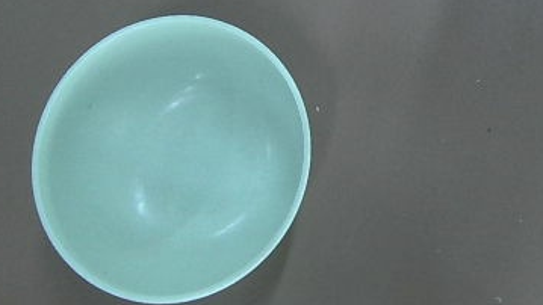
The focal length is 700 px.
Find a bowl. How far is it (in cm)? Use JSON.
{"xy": [173, 145], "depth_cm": 37.7}
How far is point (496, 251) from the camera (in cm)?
35.8
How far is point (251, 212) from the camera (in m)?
0.362
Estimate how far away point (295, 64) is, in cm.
39.0
